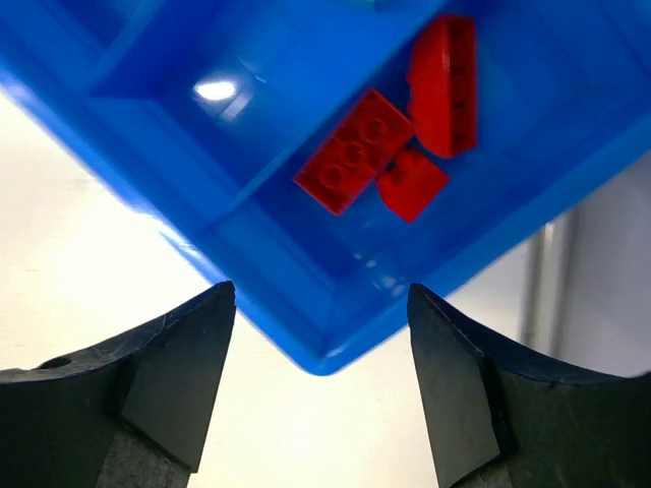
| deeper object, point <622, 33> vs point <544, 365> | Point <622, 33>. |
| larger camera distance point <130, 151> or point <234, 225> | Point <234, 225>. |
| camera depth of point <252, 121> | 0.235 metres. |
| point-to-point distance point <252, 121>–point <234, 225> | 0.068 metres. |
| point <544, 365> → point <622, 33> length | 0.141 metres. |
